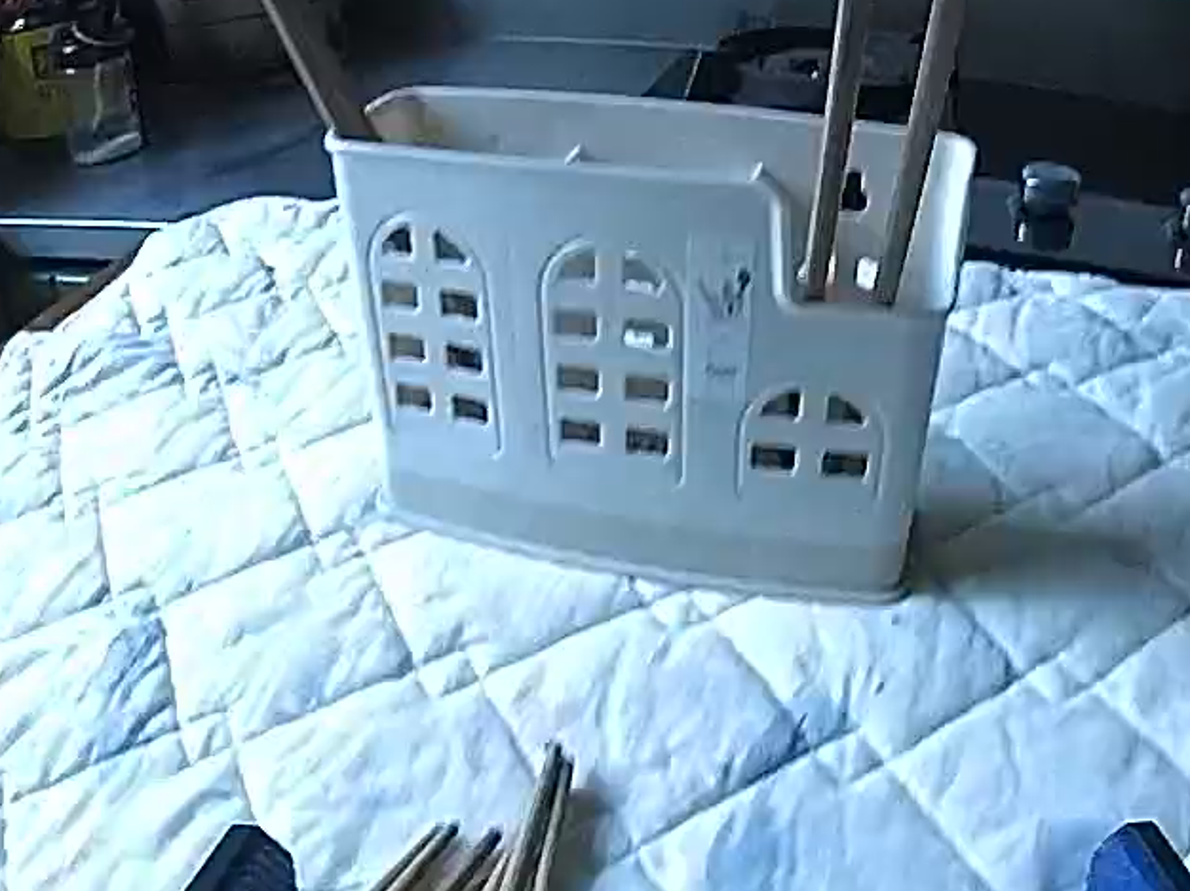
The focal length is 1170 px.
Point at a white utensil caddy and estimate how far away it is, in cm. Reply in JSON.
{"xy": [651, 360], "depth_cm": 34.8}
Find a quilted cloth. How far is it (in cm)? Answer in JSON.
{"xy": [1067, 814], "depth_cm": 31.3}
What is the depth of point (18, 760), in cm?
31.9
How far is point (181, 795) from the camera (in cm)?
31.1
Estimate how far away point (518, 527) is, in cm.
40.3
